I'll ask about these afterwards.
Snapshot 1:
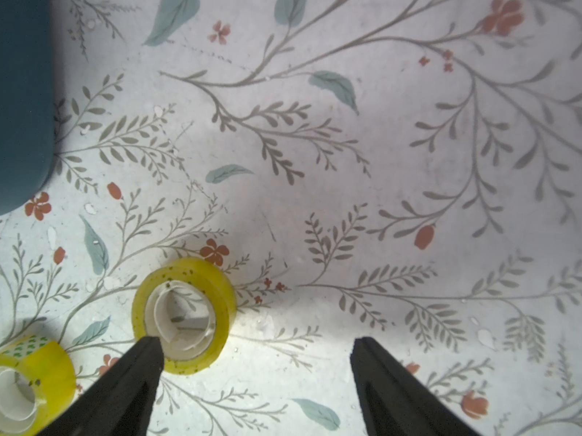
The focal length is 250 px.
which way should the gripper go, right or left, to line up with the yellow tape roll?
left
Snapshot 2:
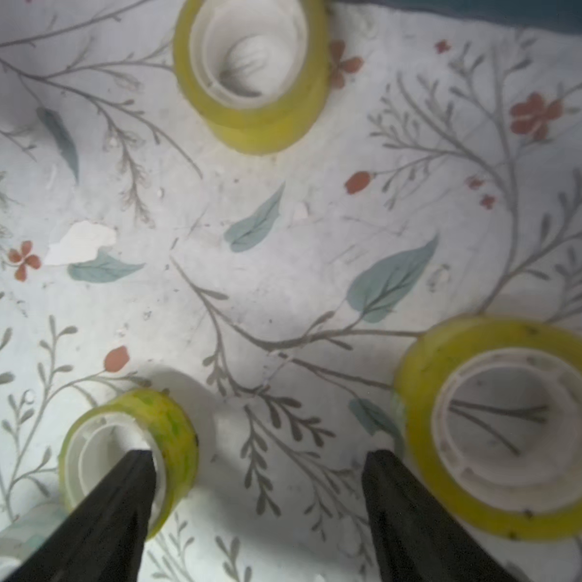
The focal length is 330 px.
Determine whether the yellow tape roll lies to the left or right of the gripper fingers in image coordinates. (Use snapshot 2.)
right
